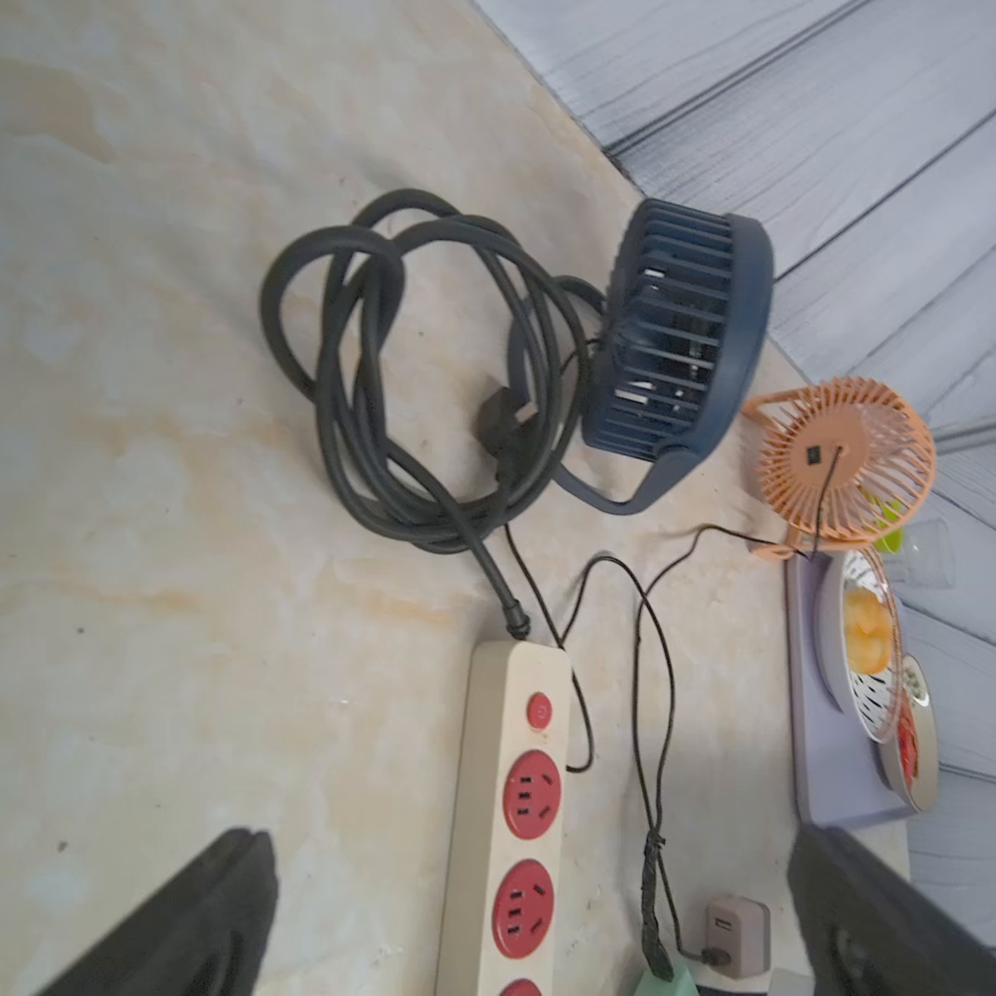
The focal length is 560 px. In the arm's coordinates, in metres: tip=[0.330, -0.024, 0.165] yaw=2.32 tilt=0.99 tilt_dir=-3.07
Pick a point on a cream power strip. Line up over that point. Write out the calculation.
Cream power strip: at (495, 959)
Spot straight below the gripper: (229, 752)
Error right in the image ≈ 0.106 m
Error up in the image ≈ -0.085 m
Image right, in the arm's axes = (cos(yaw), sin(yaw)) = (cos(2.32), sin(2.32)) = (-0.681, 0.732)
Image up, in the arm's axes = (-sin(yaw), cos(yaw)) = (-0.732, -0.681)
Move = error right × image right + error up × image up = 0.106 × (-0.681, 0.732) + (-0.085) × (-0.732, -0.681) = (-0.010, 0.135) m
New position = tip + move = (0.330, -0.024) + (-0.010, 0.135) = (0.320, 0.111) m
Length of the move = √((-0.010)² + 0.135²) = 0.135 m
Lined up to begin with (within 0.02 m)? 0.135 ≥ 0.02, so no
